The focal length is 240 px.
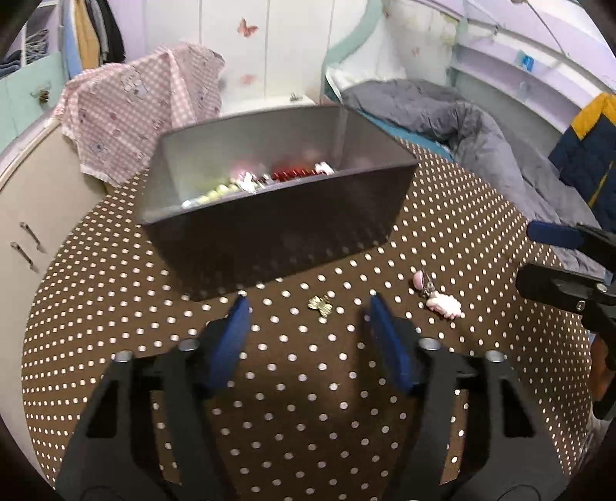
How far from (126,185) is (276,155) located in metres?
0.172

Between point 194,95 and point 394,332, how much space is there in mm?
1027

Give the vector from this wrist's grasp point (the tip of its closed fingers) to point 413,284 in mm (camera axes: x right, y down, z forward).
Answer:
(69, -5, 13)

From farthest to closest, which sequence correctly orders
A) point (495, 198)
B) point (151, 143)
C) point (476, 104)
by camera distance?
point (476, 104) > point (151, 143) > point (495, 198)

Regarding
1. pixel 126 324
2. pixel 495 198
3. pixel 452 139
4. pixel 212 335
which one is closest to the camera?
pixel 212 335

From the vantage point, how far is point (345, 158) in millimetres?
192

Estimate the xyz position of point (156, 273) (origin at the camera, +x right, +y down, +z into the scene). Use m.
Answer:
(-0.104, 0.023, 0.136)

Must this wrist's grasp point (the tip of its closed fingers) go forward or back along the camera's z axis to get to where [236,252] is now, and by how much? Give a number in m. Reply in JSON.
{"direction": "back", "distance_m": 0.020}

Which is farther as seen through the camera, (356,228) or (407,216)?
(407,216)

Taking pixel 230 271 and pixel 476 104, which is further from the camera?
pixel 476 104

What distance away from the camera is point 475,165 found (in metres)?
0.663

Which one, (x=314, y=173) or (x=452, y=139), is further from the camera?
(x=452, y=139)

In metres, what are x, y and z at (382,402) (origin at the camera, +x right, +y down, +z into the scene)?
(0.037, 0.084, 0.096)

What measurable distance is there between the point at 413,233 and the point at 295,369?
0.131 metres

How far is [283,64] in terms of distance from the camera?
1.195 meters

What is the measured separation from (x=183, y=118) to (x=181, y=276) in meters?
0.727

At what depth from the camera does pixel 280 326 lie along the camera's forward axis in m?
0.123

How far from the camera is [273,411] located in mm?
92

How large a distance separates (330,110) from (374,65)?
1646 millimetres

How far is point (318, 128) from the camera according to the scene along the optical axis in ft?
0.579

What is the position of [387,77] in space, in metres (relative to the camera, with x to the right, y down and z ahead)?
(0.575, -1.176, 1.385)

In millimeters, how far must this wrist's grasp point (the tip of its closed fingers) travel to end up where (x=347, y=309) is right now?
23

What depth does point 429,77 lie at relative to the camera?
4.664 ft

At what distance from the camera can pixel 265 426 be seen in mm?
86

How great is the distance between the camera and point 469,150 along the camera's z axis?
2.375ft

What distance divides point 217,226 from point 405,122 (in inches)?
44.87

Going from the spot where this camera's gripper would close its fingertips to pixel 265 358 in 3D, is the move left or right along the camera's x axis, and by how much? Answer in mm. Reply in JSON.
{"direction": "left", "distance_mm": 23}
